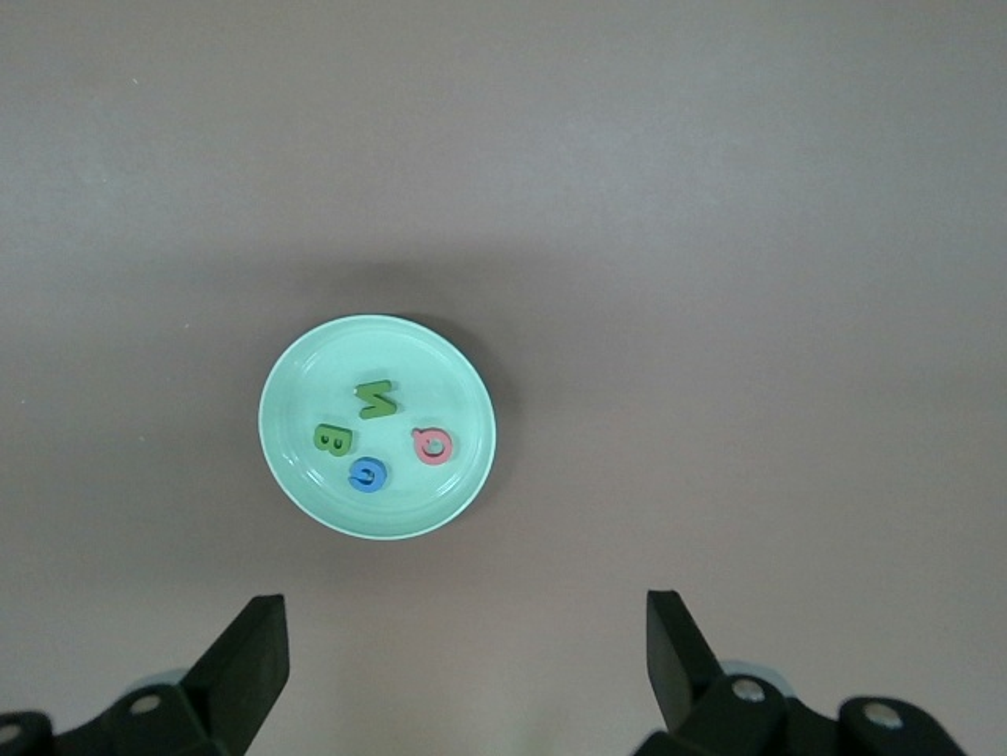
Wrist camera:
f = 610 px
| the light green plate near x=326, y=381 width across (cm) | 19.6 |
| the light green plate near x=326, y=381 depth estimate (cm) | 51.9 |
